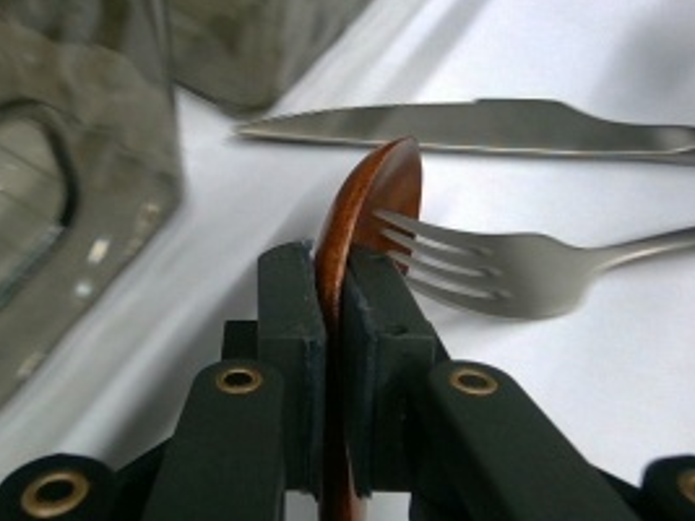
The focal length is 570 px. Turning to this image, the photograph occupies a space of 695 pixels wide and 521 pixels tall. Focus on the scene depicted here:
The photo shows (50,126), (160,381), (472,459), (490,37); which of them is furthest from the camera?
(490,37)

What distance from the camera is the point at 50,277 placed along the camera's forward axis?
98 mm

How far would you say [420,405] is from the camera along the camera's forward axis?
7.0 centimetres

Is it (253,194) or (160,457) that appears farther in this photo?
(253,194)

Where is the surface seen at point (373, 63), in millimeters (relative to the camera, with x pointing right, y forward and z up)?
(7, 173, 60)

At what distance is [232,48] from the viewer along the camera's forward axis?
135mm

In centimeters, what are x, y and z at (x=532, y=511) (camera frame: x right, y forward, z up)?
(1.6, 5.1, -2.2)

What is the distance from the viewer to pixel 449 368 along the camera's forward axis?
0.073m

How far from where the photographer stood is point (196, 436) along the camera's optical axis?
59 mm

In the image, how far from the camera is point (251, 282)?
0.131 m

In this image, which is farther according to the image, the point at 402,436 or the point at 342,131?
the point at 342,131

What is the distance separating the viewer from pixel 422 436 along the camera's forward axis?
2.76 inches

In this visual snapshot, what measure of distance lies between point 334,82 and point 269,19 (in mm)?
40

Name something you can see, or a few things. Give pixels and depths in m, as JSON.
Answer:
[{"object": "steel fork", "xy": [514, 267], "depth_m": 0.142}, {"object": "spoon", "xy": [376, 199], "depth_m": 0.115}, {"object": "steel knife", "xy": [514, 128], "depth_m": 0.164}]

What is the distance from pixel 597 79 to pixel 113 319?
158 mm

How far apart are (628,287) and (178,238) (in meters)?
0.110

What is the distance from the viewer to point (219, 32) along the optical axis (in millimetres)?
132

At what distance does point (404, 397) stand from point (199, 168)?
94mm
